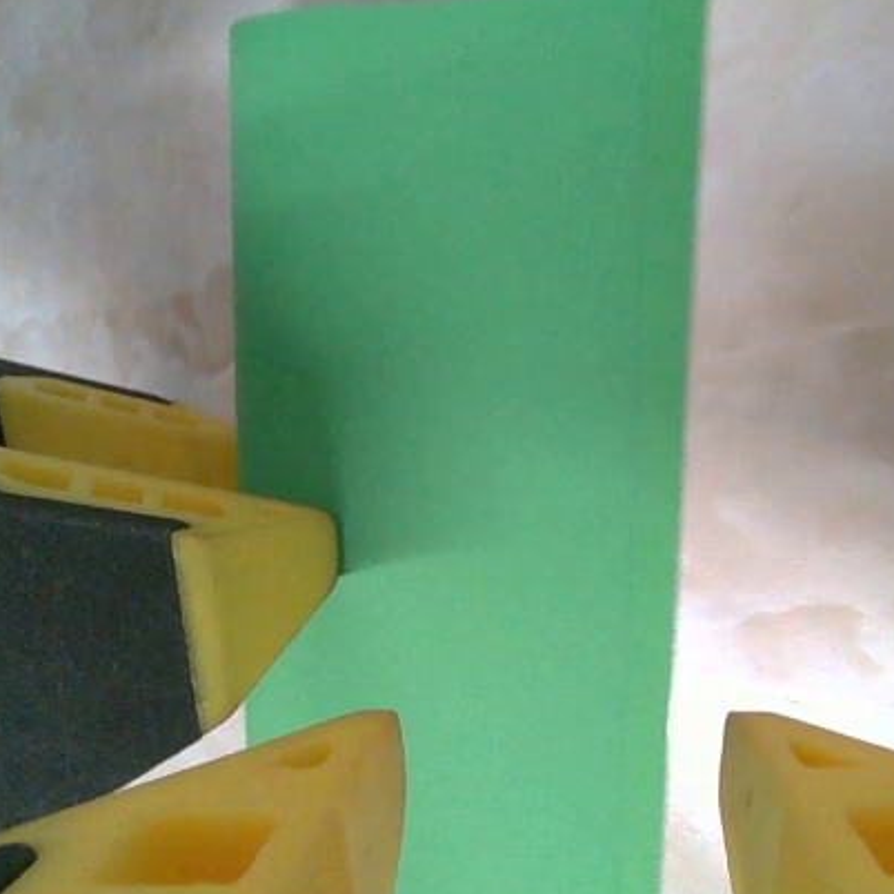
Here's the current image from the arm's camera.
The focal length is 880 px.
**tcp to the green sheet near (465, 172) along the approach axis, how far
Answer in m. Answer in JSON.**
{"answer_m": 0.090}

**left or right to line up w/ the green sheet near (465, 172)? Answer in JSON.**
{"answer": "left"}

